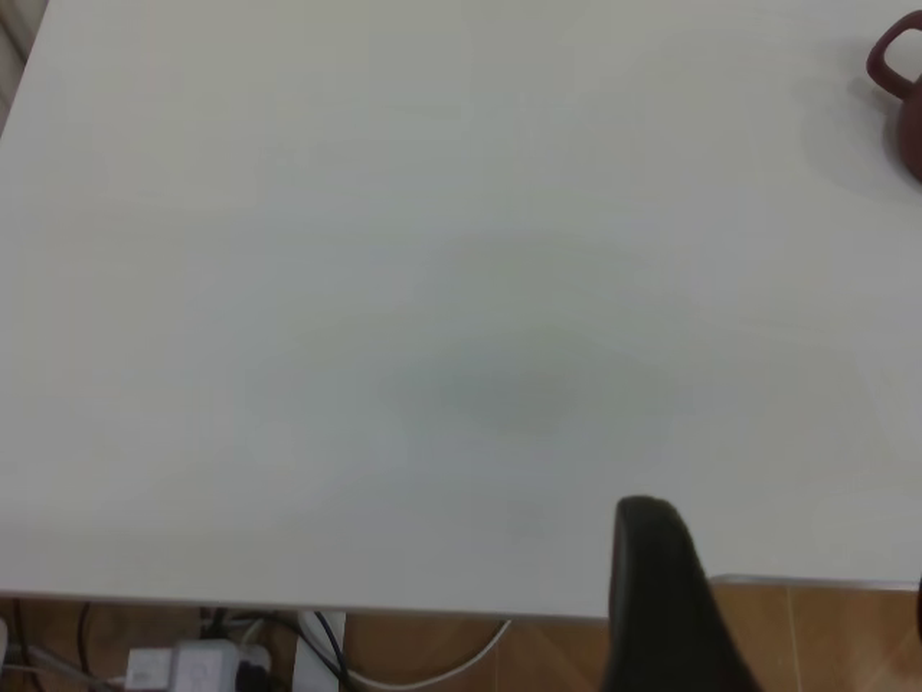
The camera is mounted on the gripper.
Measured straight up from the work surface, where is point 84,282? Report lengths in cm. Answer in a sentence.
Its height is 0.0 centimeters.
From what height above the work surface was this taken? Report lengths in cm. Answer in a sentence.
The camera is at 46.4 centimeters.
